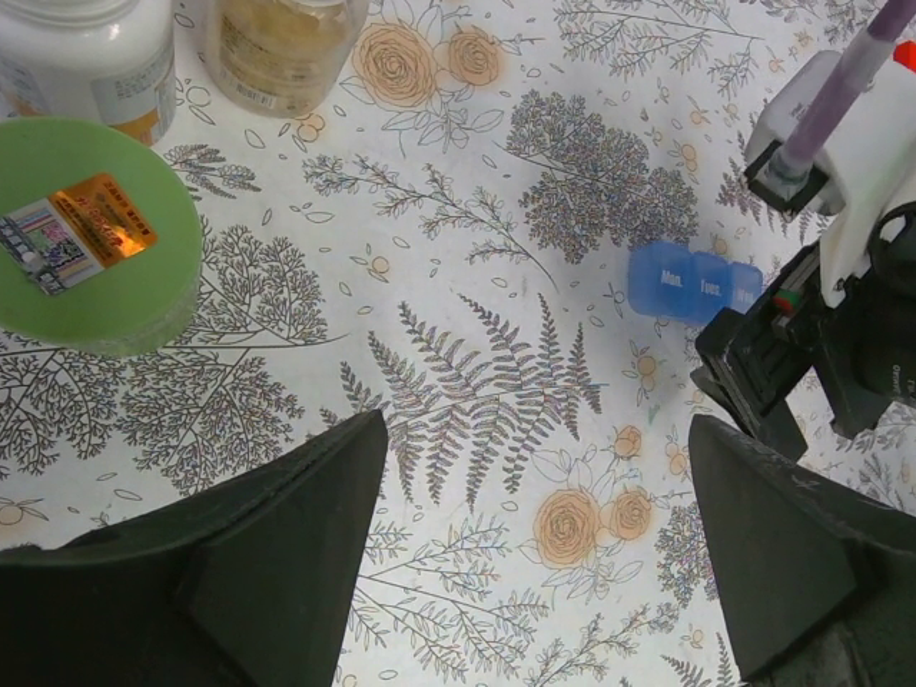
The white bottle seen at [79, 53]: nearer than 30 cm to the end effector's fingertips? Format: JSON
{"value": true}
